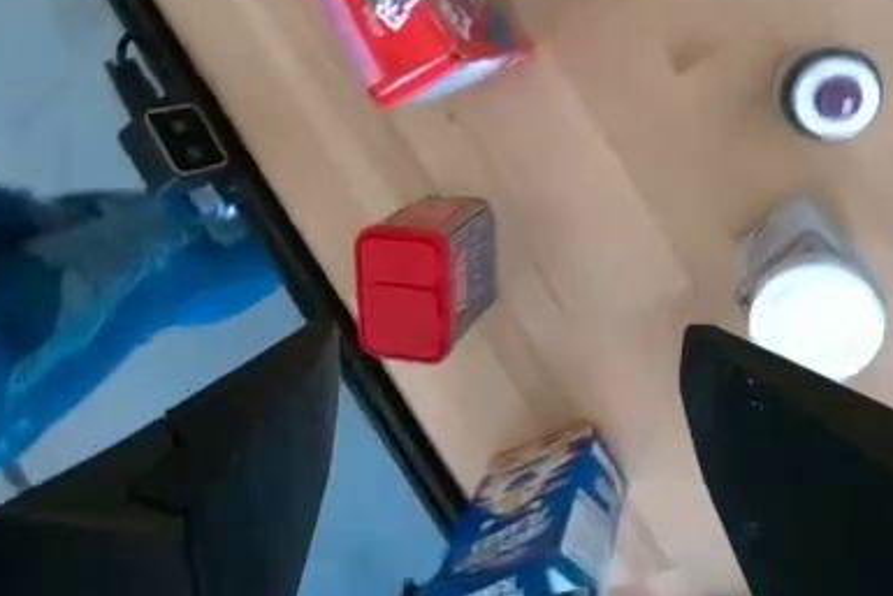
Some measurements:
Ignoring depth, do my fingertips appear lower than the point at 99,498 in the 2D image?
no
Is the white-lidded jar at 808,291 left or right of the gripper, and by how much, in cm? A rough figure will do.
right: 12 cm
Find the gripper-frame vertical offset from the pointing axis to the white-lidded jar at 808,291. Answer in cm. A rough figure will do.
down: 6 cm
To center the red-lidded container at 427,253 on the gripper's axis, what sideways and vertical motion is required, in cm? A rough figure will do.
left: 2 cm, then down: 8 cm
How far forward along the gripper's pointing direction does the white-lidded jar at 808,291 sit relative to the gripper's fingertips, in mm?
148 mm
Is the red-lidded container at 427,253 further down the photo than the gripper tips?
no
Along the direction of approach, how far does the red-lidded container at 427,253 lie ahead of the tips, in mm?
226 mm
